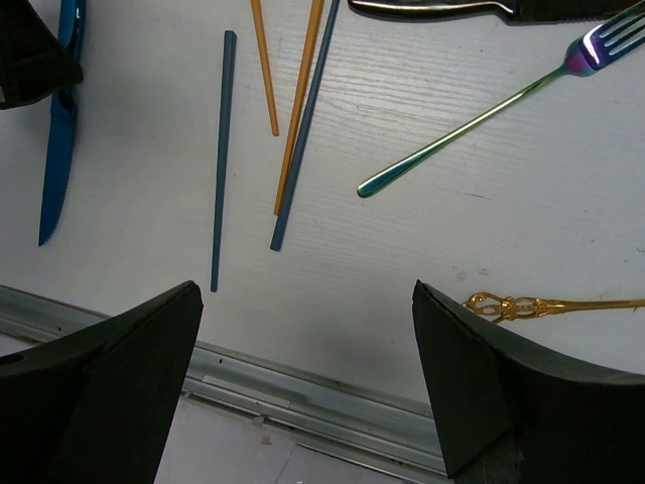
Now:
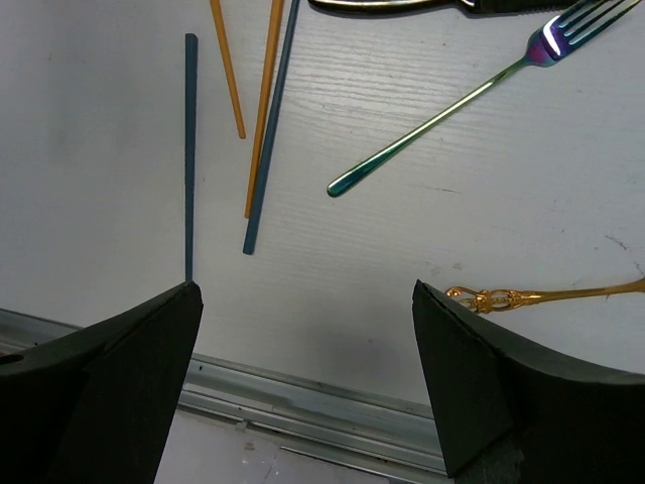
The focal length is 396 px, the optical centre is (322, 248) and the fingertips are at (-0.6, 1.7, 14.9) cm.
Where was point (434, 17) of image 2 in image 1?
[473, 23]
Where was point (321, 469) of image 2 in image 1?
[337, 467]
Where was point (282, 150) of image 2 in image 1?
[314, 149]
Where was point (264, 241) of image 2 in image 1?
[292, 238]
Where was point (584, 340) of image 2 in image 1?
[608, 352]
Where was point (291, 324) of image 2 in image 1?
[313, 321]
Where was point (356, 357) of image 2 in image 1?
[375, 357]
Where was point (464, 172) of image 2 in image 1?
[495, 179]
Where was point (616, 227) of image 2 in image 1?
out of view
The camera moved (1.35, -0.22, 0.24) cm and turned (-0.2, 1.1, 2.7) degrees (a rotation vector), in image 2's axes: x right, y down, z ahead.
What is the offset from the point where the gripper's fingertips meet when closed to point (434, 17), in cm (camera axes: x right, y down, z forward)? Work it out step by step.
Match in image 1: (473, 23)
Lens distortion: small
With the camera's turn undone = (473, 23) rotated by (0.2, -1.1, -2.7) degrees = (454, 16)
Parallax in x = 454 - 434 = 20 px
Pixels from centre = 454 - 322 = 132 px
Depth = (focal length * move right - pixels from centre * move ahead) / parallax = (396 * 1.35 - 132 * 0.24) / 20 = (534.6 - 31.68) / 20 = 502.92 / 20 = 25.1 cm
Right of the camera ~ 7.2 cm
Down from the camera ~ -14.8 cm
Offset = (right, down, depth) - fingertips = (7.2, -14.8, 25.1) - (-0.6, 1.7, 14.9) = (7.8, -16.5, 10.2) cm
Would closing now pinch that exact spot? no
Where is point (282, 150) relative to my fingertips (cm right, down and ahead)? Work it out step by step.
Match in image 1: (314, 149)
Lens distortion: small
With the camera's turn undone = (314, 149) rotated by (0.2, -1.1, -2.7) degrees = (302, 148)
Parallax in x = 302 - 282 = 20 px
Pixels from centre = 302 - 322 = -20 px
Depth = (focal length * move right - pixels from centre * move ahead) / parallax = (396 * 1.35 - (-20) * 0.24) / 20 = (534.6 - (-4.8)) / 20 = 539.4 / 20 = 27.0 cm
Right of the camera = (x - centre x) * depth / focal length = (282 - 322) * 27.0 / 396 = -2.7 cm
Down from the camera = (y - centre y) * depth / focal length = (150 - 248) * 27.0 / 396 = -6.7 cm
Offset = (right, down, depth) - fingertips = (-2.7, -6.7, 27.0) - (-0.6, 1.7, 14.9) = (-2.1, -8.4, 12.1) cm
Would closing now pinch that exact spot? no
